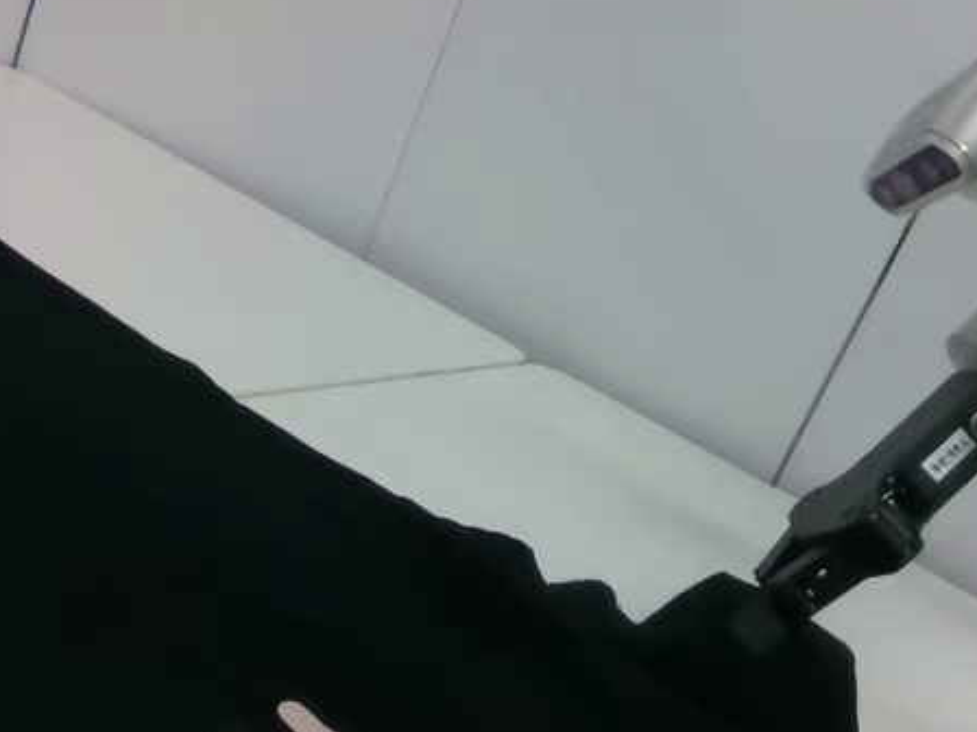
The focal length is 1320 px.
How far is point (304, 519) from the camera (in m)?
0.542
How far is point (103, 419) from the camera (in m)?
0.555
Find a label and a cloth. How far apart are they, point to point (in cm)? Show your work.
Label: at (951, 452), depth ≈ 53.3 cm
Cloth: at (138, 674), depth ≈ 40.2 cm
Offset across the image ≈ 30.0 cm
Depth offset = 53.3 − 40.2 = 13.1 cm
Total distance = √(offset across the image² + depth offset²) = √(30.0² + 13.1²) = 32.7 cm
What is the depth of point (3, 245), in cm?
69.5
